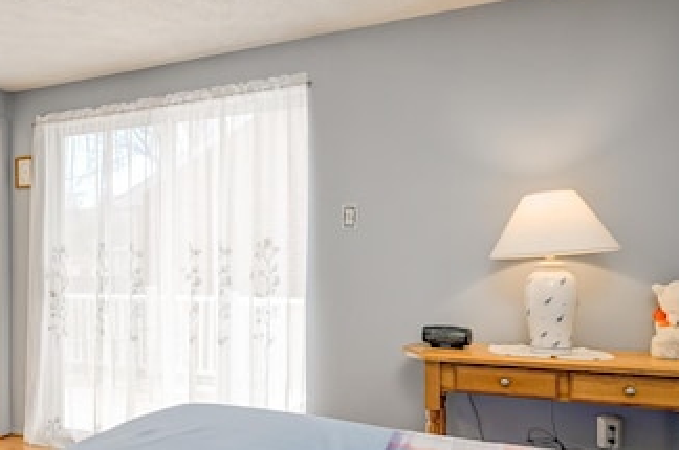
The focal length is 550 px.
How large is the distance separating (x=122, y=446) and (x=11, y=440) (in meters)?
2.68

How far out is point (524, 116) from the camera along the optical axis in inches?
109

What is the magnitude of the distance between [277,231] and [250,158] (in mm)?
444

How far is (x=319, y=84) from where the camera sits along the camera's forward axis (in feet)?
9.94

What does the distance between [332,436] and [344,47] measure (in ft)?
6.99

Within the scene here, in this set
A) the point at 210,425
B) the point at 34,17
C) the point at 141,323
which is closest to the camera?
the point at 210,425

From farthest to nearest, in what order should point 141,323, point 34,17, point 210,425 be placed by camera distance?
1. point 141,323
2. point 34,17
3. point 210,425

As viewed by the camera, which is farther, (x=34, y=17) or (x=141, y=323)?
(x=141, y=323)

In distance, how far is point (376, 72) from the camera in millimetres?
2960

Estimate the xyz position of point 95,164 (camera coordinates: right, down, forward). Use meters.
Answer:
(-1.58, -0.39, 3.33)

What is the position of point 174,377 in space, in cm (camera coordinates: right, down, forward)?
(-99, 92, 310)

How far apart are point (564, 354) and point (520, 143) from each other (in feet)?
3.24

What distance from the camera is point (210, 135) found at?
123 inches

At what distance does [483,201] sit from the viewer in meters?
2.77

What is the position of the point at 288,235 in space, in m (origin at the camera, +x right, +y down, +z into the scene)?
(-0.30, 0.06, 2.99)

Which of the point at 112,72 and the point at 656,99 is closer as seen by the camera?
the point at 656,99

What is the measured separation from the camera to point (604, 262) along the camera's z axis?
2655 mm

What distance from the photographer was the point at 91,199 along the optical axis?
3.34 metres

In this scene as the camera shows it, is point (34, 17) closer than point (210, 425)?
No

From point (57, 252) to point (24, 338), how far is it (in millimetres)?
695

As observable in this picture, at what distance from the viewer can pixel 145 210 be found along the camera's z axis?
3236mm

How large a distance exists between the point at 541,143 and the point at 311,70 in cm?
121

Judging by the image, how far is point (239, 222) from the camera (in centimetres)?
306
